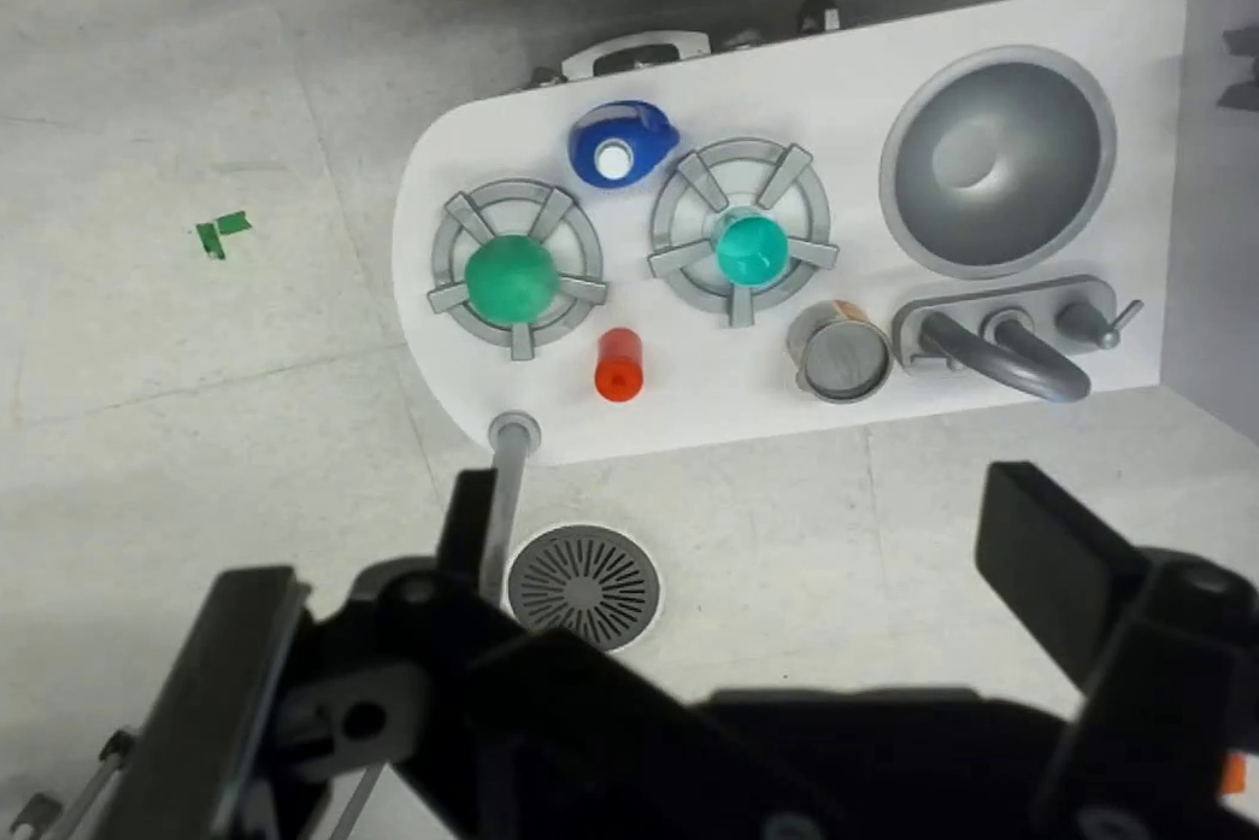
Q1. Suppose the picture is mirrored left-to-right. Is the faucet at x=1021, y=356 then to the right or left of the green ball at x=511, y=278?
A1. left

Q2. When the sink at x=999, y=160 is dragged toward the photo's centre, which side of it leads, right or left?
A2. left

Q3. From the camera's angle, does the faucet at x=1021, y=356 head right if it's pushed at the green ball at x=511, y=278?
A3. no

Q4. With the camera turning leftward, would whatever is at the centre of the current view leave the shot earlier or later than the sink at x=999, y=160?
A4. later

